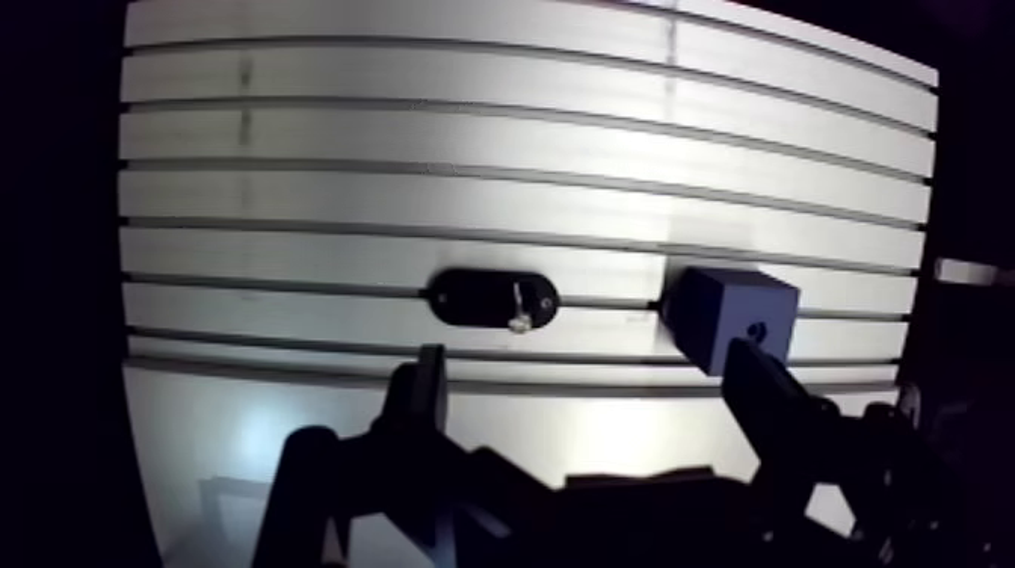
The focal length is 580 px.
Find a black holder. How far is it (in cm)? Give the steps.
Pixel: (468, 296)
Edge pixels: (420, 294), (560, 305)
Apparent size = sqrt((560 - 420)^2 + (305 - 294)^2) = 140 px
Physical size ≈ 11.4 cm
Depth = focal length * physical size / apparent size = 580 * 11.4 / 140 = 47.2 cm
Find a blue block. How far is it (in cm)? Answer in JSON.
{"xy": [730, 319], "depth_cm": 41.7}
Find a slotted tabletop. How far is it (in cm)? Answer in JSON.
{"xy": [453, 138], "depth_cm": 44.0}
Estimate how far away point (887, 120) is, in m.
0.465
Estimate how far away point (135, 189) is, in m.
0.427
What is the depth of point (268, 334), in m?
0.465
